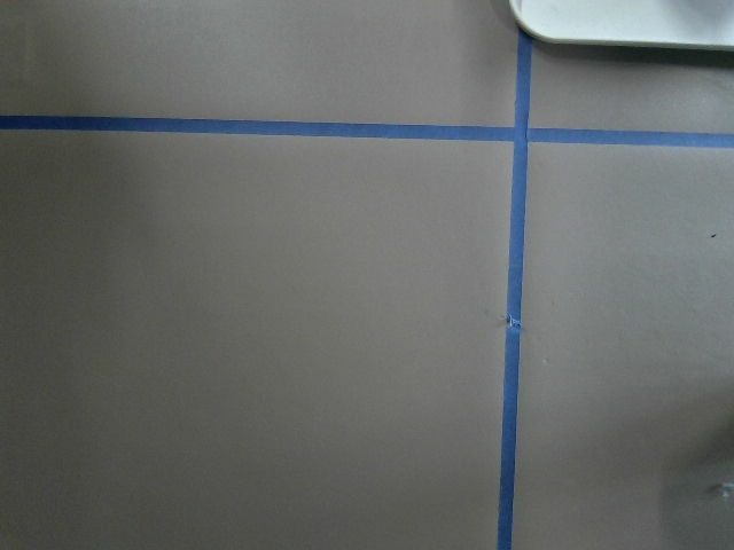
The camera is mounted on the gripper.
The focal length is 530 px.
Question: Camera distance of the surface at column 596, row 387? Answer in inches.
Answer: Close to 15 inches.

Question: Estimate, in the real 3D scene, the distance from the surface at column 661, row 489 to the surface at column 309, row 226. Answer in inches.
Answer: That's roughly 12 inches.

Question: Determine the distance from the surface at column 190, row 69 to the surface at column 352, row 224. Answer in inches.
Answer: Around 6 inches.

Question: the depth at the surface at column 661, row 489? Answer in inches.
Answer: Maybe 15 inches.

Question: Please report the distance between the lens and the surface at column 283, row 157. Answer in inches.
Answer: The surface at column 283, row 157 sits about 15 inches away.

